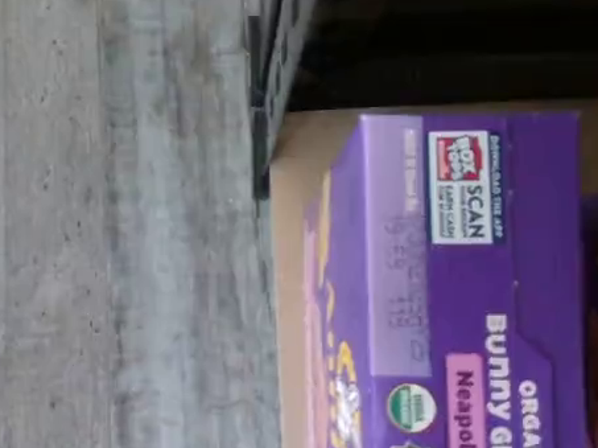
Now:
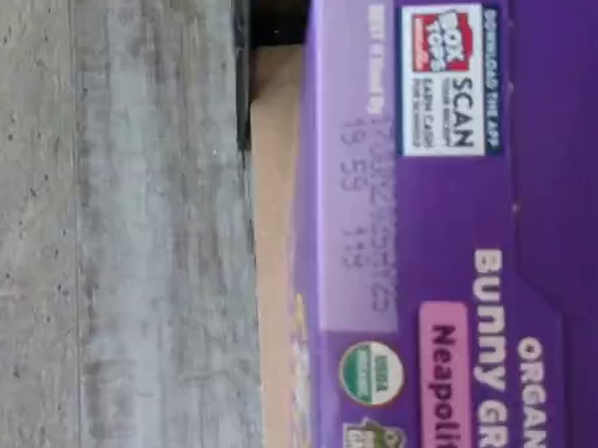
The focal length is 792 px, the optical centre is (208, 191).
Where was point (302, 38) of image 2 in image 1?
[316, 106]
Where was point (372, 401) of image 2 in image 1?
[413, 428]
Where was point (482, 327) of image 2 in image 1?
[492, 372]
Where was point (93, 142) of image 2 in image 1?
[121, 191]
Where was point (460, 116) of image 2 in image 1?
[473, 214]
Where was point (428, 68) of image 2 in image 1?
[449, 177]
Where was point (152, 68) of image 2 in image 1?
[174, 124]
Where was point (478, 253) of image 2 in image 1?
[489, 317]
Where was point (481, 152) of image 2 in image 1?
[489, 241]
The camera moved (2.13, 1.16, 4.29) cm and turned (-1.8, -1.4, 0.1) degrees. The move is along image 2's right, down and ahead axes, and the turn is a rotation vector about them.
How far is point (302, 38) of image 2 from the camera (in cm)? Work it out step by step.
Same point in image 1: (316, 106)
Lens distortion: small
Without the rotation = (316, 106) rotated by (1.8, 1.4, -0.1) degrees = (336, 80)
Parallax in y = 80 - 38 = 42 px
Pixels from centre = 80 - 191 = -111 px
Depth = (focal length · move down - pixels from centre · move ahead) / parallax = (792 · 1.16 - (-111) · 4.29) / 42 = (918.72 - (-476.19)) / 42 = 1394.91 / 42 = 33.2 cm
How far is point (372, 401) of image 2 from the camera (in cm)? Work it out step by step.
Same point in image 1: (413, 428)
Lens distortion: small
Without the rotation = (413, 428) rotated by (1.8, 1.4, -0.1) degrees = (432, 402)
Parallax in x = 432 - 372 = 60 px
Pixels from centre = 432 - 208 = 224 px
Depth = (focal length · move right - pixels from centre · move ahead) / parallax = (792 · 2.13 - 224 · 4.29) / 60 = (1686.96 - 960.96) / 60 = 726 / 60 = 12.1 cm
